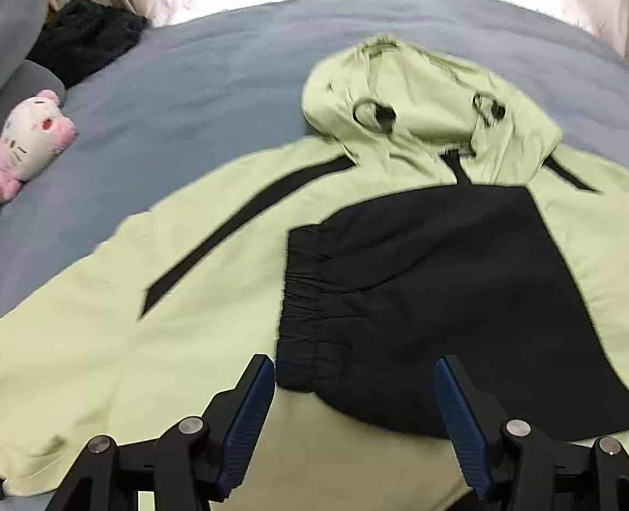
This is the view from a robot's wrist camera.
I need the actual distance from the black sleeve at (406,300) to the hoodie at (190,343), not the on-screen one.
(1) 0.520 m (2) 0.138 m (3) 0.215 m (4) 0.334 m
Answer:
2
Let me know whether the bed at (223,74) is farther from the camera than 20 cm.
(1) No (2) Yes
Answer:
2
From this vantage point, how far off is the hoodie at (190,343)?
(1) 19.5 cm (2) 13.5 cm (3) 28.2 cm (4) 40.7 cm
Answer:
1
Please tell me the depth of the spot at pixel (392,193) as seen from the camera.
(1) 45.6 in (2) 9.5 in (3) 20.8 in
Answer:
2
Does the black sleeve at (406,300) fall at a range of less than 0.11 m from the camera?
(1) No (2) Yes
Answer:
1
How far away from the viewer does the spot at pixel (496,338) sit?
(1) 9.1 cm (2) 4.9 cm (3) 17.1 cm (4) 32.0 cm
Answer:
3
